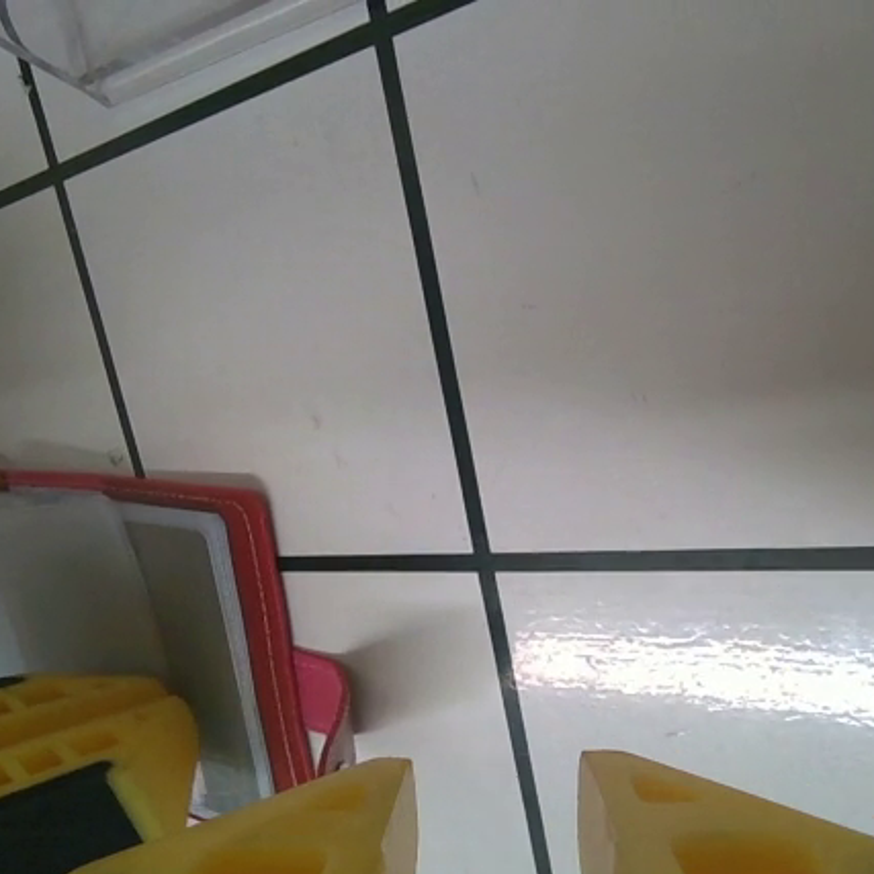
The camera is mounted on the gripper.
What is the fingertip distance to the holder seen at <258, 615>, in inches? 4.6 in away.
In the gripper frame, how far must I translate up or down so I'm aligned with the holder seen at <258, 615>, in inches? Shift 1.6 in down.
